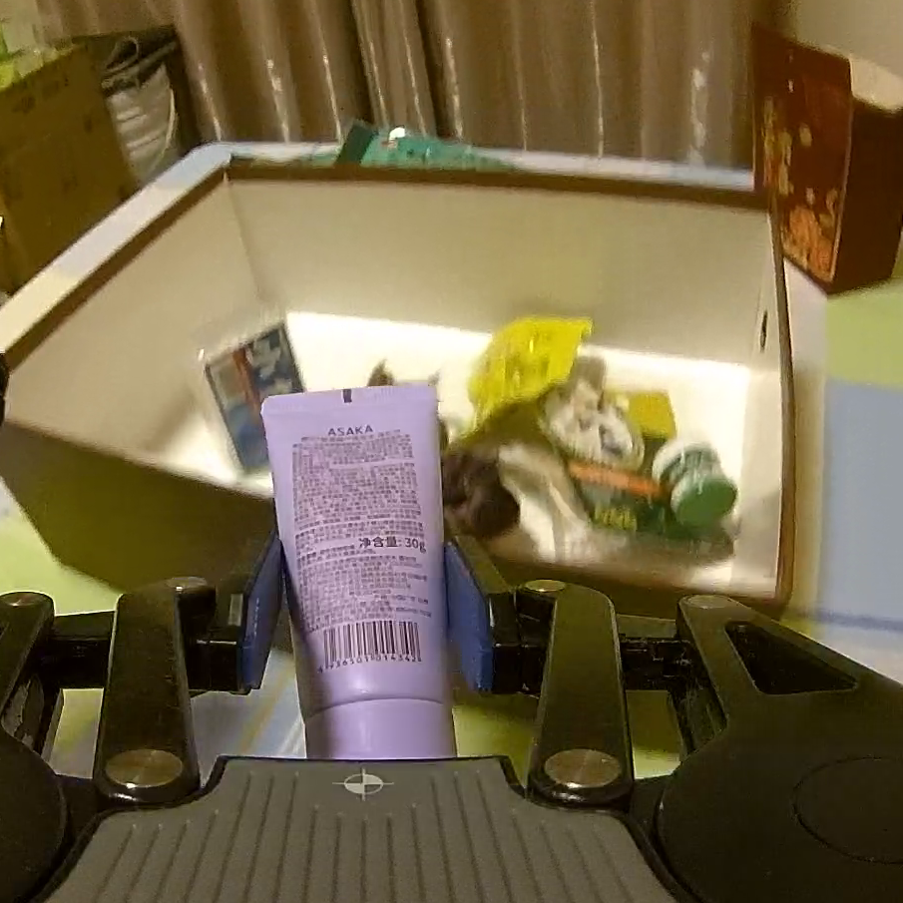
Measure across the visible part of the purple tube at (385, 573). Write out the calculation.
Actual size ~ 2.6 cm
Edge pixels: (291, 581), (443, 569)
Size in pixels = sqrt((443 - 291)**2 + (581 - 569)**2) = 152 px
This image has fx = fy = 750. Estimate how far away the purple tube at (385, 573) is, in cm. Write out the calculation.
Distance = focal length * actual size / size in pixels = 750 * 2.6 / 152 = 12.8 cm
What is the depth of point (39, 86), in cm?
120.0
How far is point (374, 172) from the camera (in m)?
0.420
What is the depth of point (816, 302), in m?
0.433
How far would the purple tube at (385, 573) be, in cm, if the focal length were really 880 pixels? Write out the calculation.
Distance = focal length * actual size / size in pixels = 880 * 2.6 / 152 = 15.1 cm
